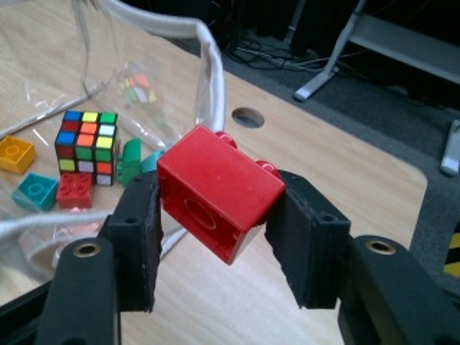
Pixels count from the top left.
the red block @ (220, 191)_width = 3.3 cm
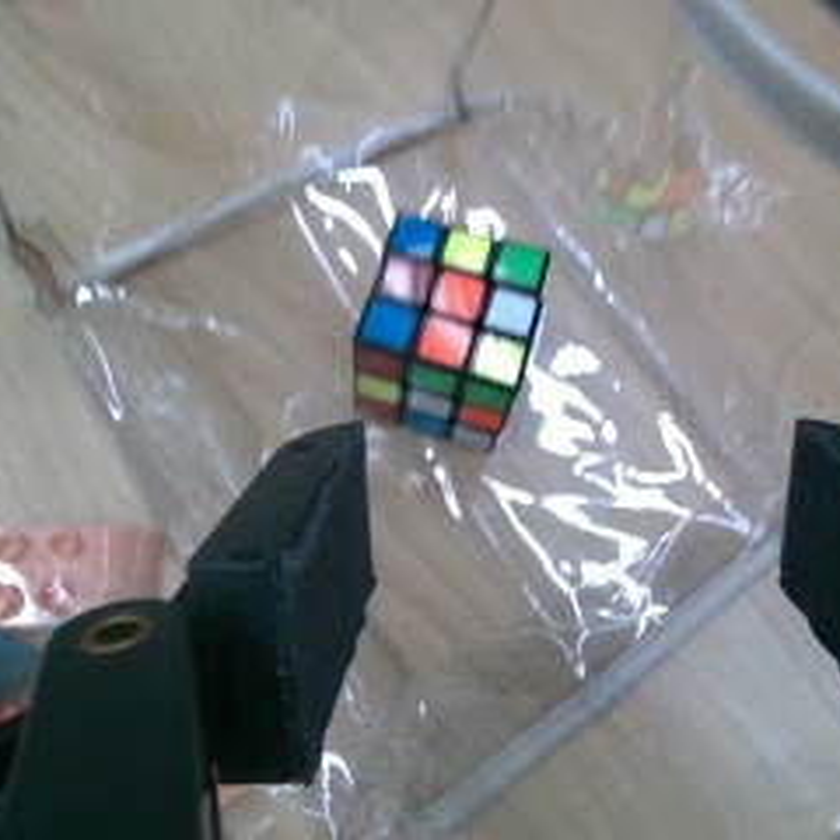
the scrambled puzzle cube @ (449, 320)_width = 5.4 cm
